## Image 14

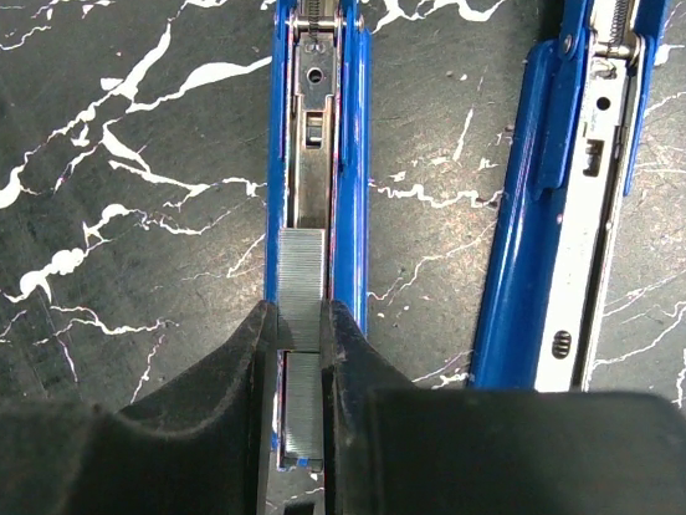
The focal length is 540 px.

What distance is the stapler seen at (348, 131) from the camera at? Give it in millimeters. Approximately 168 mm
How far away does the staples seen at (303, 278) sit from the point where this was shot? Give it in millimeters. Approximately 150 mm
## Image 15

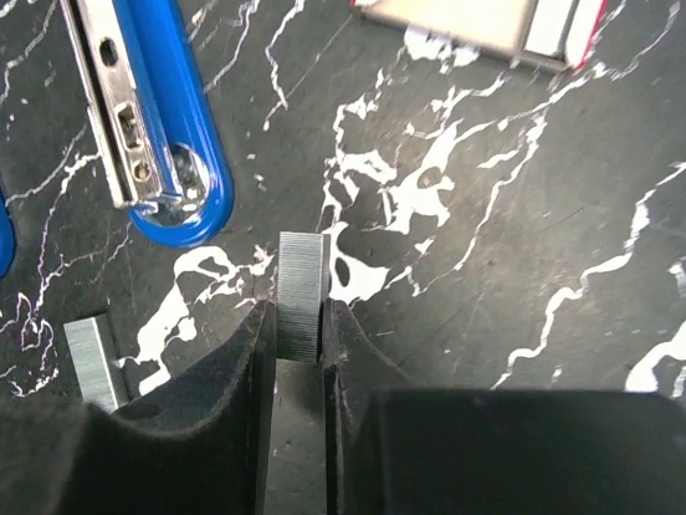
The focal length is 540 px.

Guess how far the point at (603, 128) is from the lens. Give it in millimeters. Approximately 175 mm
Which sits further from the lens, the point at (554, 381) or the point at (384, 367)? The point at (554, 381)
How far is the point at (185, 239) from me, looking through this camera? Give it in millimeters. Approximately 182 mm
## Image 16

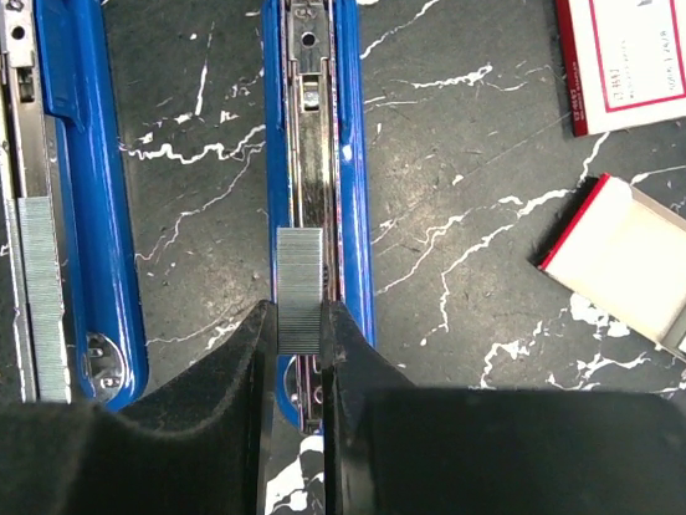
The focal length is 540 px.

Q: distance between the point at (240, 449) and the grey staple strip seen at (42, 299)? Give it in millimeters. Approximately 122 mm
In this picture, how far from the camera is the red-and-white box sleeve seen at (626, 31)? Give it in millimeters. Approximately 173 mm
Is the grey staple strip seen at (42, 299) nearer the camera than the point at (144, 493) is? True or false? False
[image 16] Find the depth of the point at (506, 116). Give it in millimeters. Approximately 187 mm
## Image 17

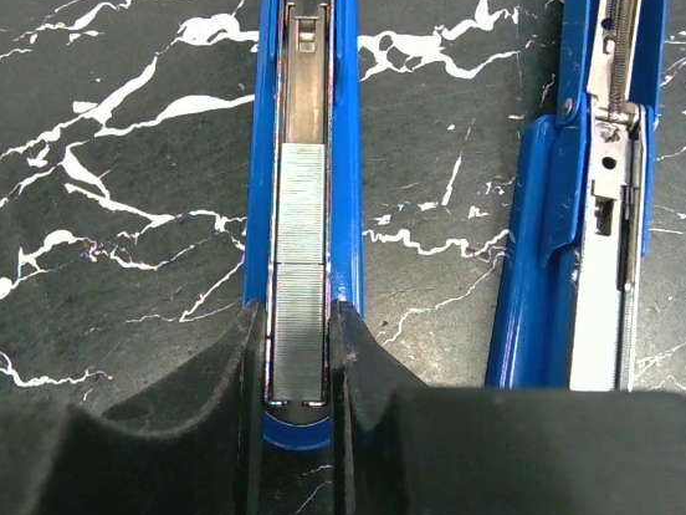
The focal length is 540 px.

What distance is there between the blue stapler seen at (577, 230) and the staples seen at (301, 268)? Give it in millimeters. Approximately 74 mm
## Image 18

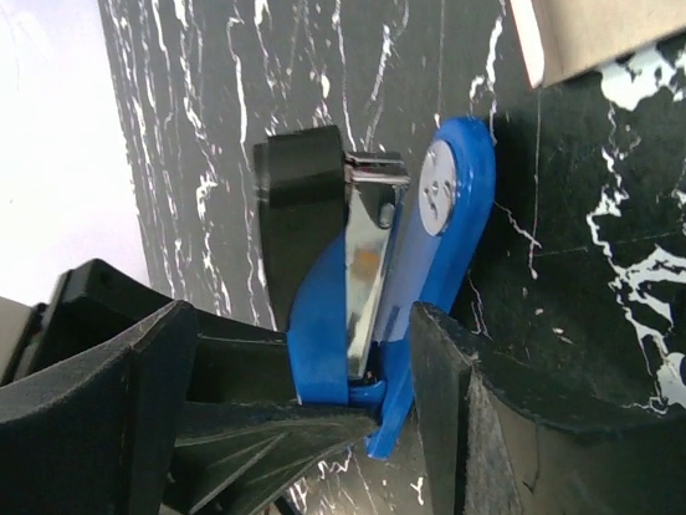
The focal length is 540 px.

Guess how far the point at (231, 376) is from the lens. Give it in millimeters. Approximately 221 mm
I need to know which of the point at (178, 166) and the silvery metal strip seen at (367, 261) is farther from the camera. The point at (178, 166)
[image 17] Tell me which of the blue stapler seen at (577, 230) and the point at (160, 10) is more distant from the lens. The point at (160, 10)
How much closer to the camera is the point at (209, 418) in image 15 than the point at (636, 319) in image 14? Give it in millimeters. 121 mm
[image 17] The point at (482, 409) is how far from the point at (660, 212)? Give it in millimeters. Approximately 170 mm
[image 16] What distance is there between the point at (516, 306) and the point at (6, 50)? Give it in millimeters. Approximately 187 mm
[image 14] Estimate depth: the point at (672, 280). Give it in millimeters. Approximately 185 mm
